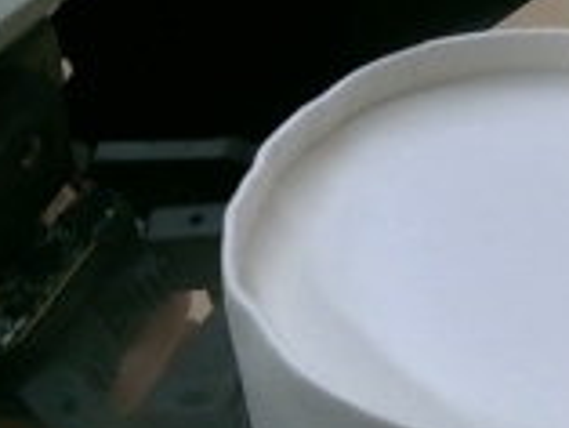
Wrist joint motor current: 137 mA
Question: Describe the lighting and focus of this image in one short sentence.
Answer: The image is soft and slightly blurry, with a dark background and a brighter foreground.

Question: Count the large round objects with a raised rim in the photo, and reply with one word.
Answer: One

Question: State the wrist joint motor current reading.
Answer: 137 mA

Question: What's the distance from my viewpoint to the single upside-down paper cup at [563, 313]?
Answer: 6.1cm

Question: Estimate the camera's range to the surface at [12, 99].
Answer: 17.6cm

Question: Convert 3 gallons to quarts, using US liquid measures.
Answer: 12 quarts

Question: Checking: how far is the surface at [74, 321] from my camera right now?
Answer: 17.9cm

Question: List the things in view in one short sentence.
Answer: There is a white, round paper cup-like object with a raised rim, a circuit board, and some dark and grey hardware parts.

